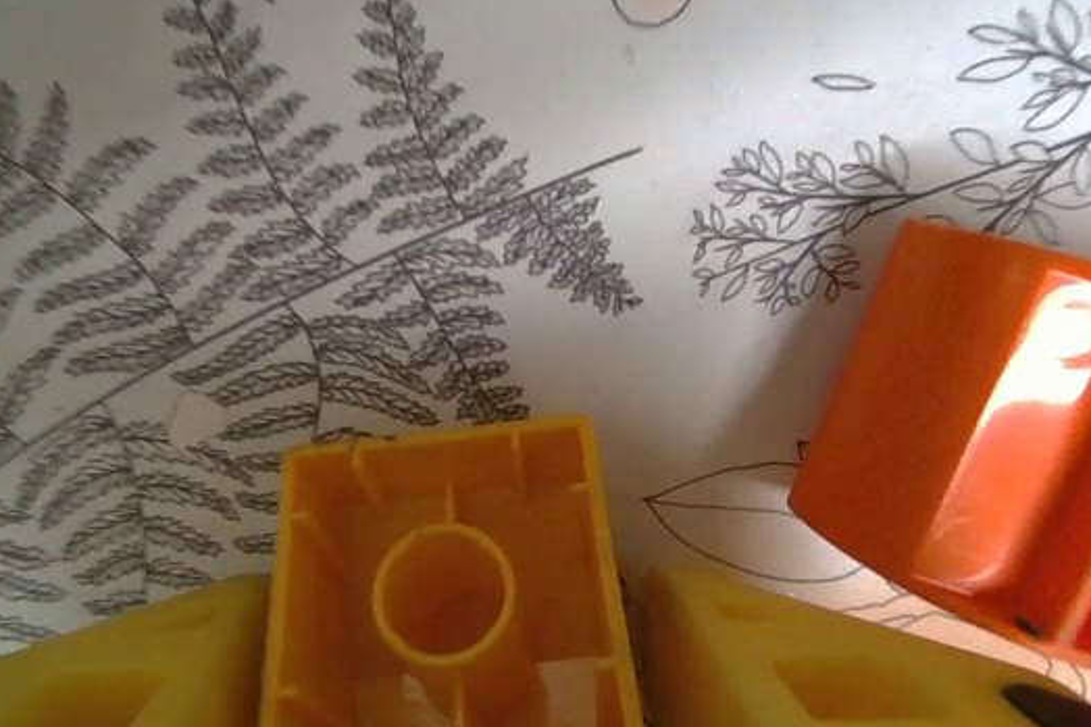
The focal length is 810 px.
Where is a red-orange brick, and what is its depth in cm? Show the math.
Position in the image: (985, 436)
Edge pixels: (942, 606), (1049, 249)
Apparent span = √((1049 - 942)² + (606 - 249)²) = 373 px
Actual span ≈ 3.2 cm
Distance from the camera = focal length · actual span / apparent span = 810 · 3.2 / 373 = 6.9 cm
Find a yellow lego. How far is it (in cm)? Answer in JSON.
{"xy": [444, 615], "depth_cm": 8.2}
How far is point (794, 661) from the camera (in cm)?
7.0
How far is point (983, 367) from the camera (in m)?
0.069
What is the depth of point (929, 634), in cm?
9.1
